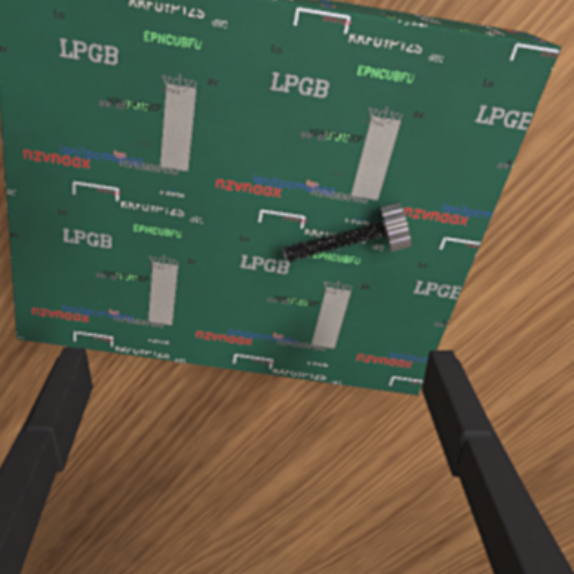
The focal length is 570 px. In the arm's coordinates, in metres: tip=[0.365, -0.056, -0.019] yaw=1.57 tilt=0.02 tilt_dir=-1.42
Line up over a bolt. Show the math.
Bolt: at (387, 227)
Where the gripper would land: (259, 245)
Gap right in the image ≈ 0.037 m
Gap up in the image ≈ 0.013 m
Image right, in the arm's axes = (cos(yaw), sin(yaw)) = (cos(1.57), sin(1.57)) = (0.001, 1.000)
Image up, in the arm's axes = (-sin(yaw), cos(yaw)) = (-1.000, 0.001)
Move = gap right * image right + gap up * image up = 0.037 * (0.001, 1.000) + 0.013 * (-1.000, 0.001) = (-0.013, 0.037) m
Goal = tip + move = (0.365, -0.056) + (-0.013, 0.037) = (0.352, -0.019) m
Distance to move = sqrt((-0.013)^2 + 0.037^2) = 0.039 m
Already lined up (within 0.02 m)? 0.039 >= 0.02, so no
